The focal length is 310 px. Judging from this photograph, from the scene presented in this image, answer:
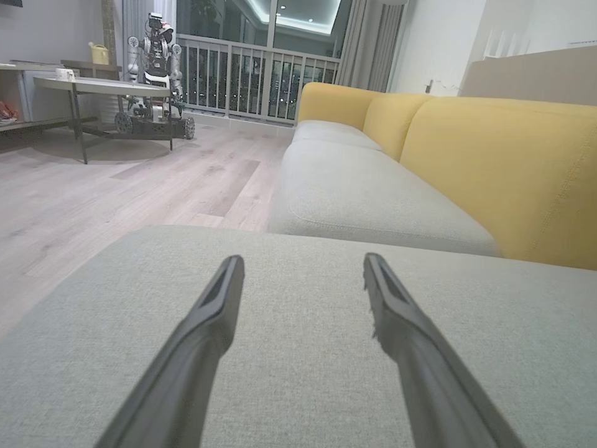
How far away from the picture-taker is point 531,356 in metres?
0.312

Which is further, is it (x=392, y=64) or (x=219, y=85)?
(x=219, y=85)

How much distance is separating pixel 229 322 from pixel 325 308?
27.5 centimetres

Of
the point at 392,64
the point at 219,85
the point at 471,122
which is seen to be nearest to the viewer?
the point at 471,122

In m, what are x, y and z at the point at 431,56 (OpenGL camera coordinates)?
(0.978, 1.233, -2.153)

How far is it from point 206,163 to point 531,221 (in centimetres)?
197.5

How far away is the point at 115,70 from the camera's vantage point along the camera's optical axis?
8.648 ft

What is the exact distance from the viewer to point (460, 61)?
1.740m

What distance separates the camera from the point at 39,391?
9.14 inches

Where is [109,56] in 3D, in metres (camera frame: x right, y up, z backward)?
(-1.835, 1.630, -2.827)

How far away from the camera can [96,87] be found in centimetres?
173.6

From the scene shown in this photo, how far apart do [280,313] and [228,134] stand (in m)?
3.265

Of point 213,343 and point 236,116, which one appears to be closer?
point 213,343

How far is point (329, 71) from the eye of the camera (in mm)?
3476

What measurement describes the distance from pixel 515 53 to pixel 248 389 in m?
2.147

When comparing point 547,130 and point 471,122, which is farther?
point 471,122

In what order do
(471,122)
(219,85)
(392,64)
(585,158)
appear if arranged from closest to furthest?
(585,158)
(471,122)
(392,64)
(219,85)

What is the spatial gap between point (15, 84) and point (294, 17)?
2.738 m

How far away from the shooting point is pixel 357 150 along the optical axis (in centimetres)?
142.4

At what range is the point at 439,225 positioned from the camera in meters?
0.736

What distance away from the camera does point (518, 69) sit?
122.1 cm

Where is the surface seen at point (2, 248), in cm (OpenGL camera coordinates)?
(-102.4, -8.6, -101.2)

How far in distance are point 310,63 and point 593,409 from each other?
12.423ft
